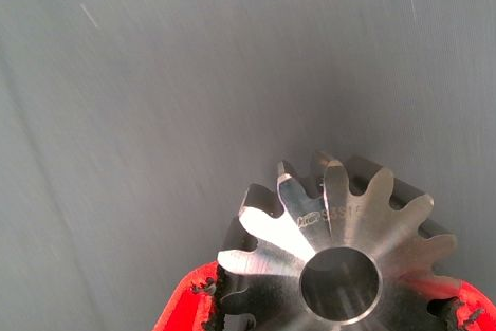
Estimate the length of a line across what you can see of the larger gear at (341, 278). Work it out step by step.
Physical size ≈ 4.4 cm
Edges: (229, 234), (430, 314)
Size in the image = √((430 - 229)² + (314 - 234)²) = 216 px
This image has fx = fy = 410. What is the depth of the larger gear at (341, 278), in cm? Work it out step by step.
Distance = focal length · physical size / size in the image = 410 · 4.4 / 216 = 8.4 cm
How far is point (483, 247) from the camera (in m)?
0.156
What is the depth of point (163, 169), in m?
0.140
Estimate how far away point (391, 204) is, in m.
0.083
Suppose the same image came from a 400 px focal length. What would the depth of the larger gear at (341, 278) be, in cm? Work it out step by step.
Distance = focal length · physical size / size in the image = 400 · 4.4 / 216 = 8.1 cm
